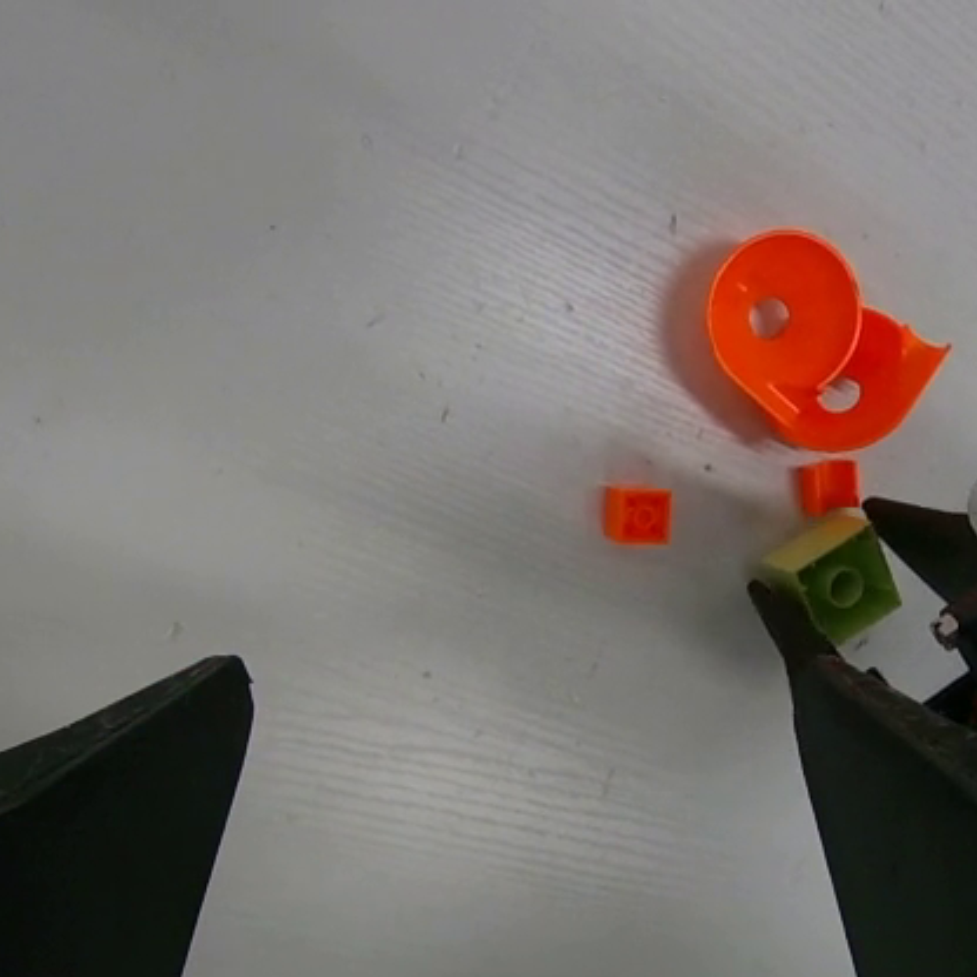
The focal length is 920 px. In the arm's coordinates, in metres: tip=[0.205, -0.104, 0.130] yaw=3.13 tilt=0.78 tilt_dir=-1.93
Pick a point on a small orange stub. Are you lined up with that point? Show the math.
Small orange stub: pixel (635, 515)
Going straight down, the gripper lands at: (396, 565)
Error right in the image ≈ 0.068 m
Error up in the image ≈ 0.014 m
Image right, in the arm's axes = (cos(yaw), sin(yaw)) = (cos(3.13), sin(3.13)) = (-1.000, 0.012)
Image up, in the arm's axes = (-sin(yaw), cos(yaw)) = (-0.012, -1.000)
Move = error right × image right + error up × image up = 0.068 × (-1.000, 0.012) + 0.014 × (-0.012, -1.000) = (-0.068, -0.013) m
Goal = tip + move = (0.205, -0.104) + (-0.068, -0.013) = (0.137, -0.117) m
Distance to move = √((-0.068)² + (-0.013)²) = 0.069 m
Lined up (within 0.02 m)? 0.069 ≥ 0.02, so no
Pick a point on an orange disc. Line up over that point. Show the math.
Orange disc: pixel (783, 306)
Going straight down, the gripper lands at: (396, 565)
Error right in the image ≈ 0.118 m
Error up in the image ≈ 0.075 m
Image right, in the arm's axes = (cos(yaw), sin(yaw)) = (cos(3.13), sin(3.13)) = (-1.000, 0.012)
Image up, in the arm's axes = (-sin(yaw), cos(yaw)) = (-0.012, -1.000)
Move = error right × image right + error up × image up = 0.118 × (-1.000, 0.012) + 0.075 × (-0.012, -1.000) = (-0.119, -0.074) m
Goal = tip + move = (0.205, -0.104) + (-0.119, -0.074) = (0.086, -0.178) m
Distance to move = √((-0.119)² + (-0.074)²) = 0.140 m
Lined up to begin with (within 0.02 m)? 0.140 ≥ 0.02, so no
